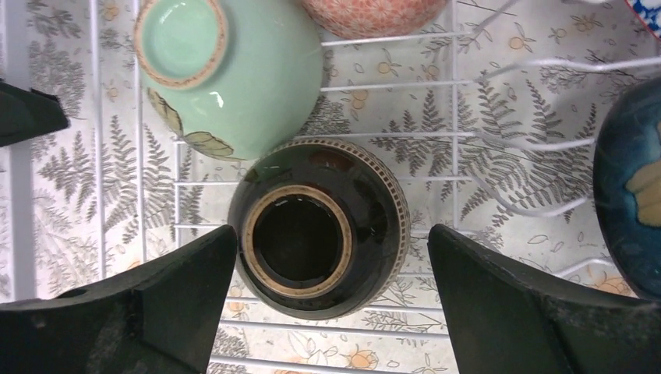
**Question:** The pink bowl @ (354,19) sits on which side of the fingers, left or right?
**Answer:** Right.

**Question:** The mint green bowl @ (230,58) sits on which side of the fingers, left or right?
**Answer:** Left.

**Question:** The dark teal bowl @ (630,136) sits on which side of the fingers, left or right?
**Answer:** Right.

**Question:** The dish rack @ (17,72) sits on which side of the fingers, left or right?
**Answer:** Left.

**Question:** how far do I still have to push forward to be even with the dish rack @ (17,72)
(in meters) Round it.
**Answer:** 0.18 m.

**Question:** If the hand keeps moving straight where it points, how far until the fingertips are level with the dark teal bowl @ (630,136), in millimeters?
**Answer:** 28 mm.

